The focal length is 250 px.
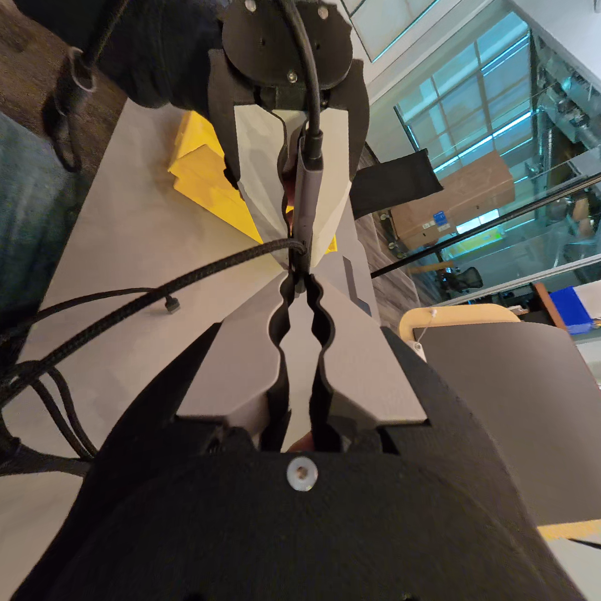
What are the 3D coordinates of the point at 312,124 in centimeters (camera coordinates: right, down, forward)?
(0.5, -6.6, 9.5)

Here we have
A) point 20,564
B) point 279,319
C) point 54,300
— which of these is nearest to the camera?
point 279,319

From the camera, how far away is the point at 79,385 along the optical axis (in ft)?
0.730

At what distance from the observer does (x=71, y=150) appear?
0.248 metres

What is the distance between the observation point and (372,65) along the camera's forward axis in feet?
13.813

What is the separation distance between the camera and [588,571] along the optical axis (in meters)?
2.746

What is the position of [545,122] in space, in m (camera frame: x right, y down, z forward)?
(4.249, -3.083, 4.369)

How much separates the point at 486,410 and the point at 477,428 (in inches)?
17.22

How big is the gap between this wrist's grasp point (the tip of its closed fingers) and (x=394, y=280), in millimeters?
3746

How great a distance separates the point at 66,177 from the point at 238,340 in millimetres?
370

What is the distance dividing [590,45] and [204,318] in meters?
4.552

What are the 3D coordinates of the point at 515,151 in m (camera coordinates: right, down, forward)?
(4.096, -2.843, 4.807)

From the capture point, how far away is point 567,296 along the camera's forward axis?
4.368 feet

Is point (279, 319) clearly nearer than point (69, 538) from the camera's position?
No

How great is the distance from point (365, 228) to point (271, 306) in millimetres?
3565

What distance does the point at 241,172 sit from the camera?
0.457 ft

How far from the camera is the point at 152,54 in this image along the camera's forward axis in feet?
0.657

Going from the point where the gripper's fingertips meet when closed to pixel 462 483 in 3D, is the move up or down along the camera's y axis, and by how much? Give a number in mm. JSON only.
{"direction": "down", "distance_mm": 52}

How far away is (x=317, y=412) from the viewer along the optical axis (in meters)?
0.359

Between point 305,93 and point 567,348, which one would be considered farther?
point 567,348

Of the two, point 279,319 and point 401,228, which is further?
point 401,228

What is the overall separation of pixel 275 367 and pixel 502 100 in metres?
6.869

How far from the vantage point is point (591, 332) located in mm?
3037

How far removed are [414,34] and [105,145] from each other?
5.188 meters

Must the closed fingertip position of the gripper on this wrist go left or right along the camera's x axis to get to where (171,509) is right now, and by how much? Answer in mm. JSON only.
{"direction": "left", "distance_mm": 23}

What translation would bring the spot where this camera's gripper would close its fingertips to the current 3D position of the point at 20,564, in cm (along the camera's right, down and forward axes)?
(-18.9, 19.2, 1.7)

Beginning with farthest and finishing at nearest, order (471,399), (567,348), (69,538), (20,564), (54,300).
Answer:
(567,348)
(471,399)
(54,300)
(20,564)
(69,538)
